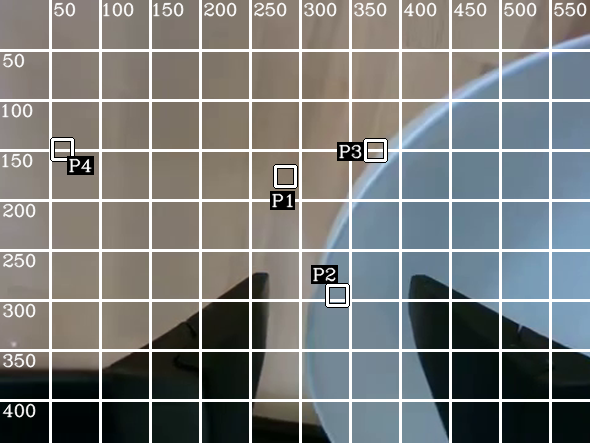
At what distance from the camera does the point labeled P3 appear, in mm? Approximately 151mm
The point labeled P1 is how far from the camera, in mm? Approximately 155mm
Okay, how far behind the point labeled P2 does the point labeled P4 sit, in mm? Approximately 33mm
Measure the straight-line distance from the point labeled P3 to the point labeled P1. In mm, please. Approximately 36mm
